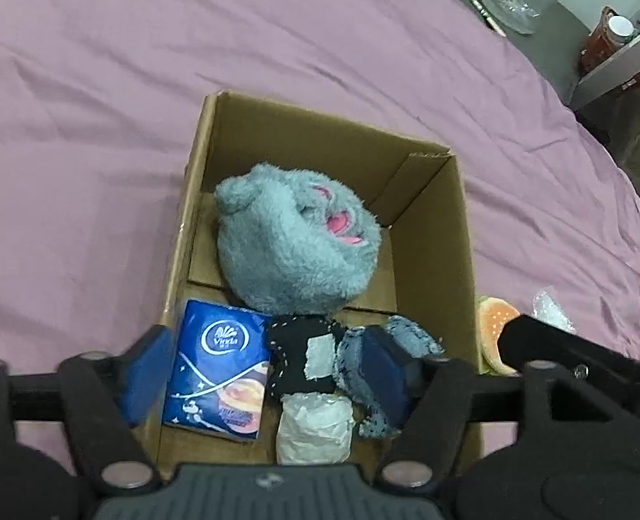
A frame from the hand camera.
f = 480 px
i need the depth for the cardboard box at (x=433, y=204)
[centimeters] 29.7 cm
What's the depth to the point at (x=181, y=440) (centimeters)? 24.6 cm
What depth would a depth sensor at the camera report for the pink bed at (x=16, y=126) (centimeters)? 28.7 cm
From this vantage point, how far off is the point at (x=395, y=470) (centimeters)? 6.5 cm
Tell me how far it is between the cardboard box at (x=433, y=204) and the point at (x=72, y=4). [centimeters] 35.7 cm
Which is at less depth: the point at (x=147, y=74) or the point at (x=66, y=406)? The point at (x=66, y=406)
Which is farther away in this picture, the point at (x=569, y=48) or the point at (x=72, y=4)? The point at (x=569, y=48)
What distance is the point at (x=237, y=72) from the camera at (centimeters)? 38.0 cm
